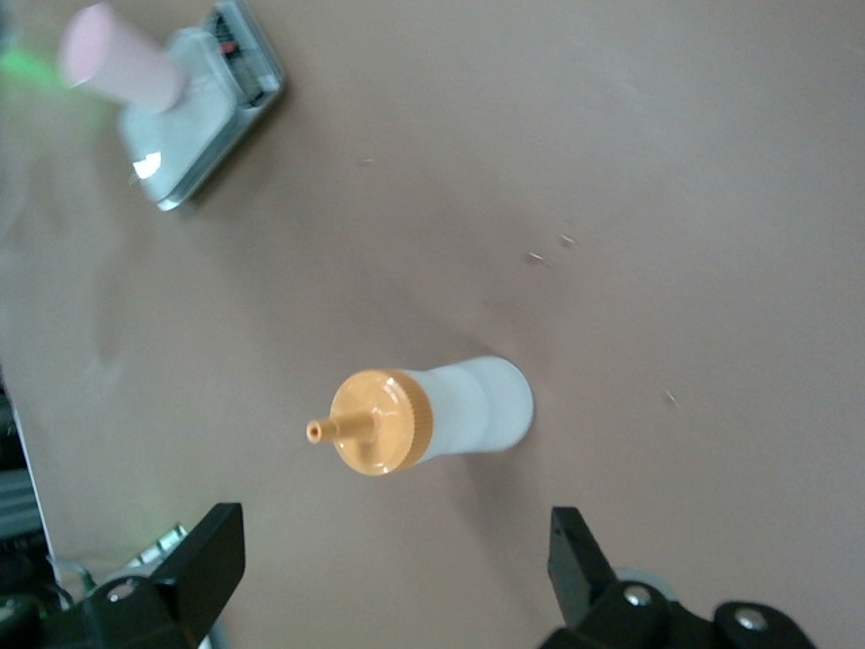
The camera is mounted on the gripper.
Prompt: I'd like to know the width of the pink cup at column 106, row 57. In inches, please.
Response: Approximately 3.0 in.

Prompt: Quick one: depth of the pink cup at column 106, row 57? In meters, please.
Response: Approximately 0.488 m.

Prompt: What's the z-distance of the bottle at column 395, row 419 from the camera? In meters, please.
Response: Approximately 0.254 m.

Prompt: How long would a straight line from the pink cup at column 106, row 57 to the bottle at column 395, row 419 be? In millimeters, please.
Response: Approximately 479 mm.

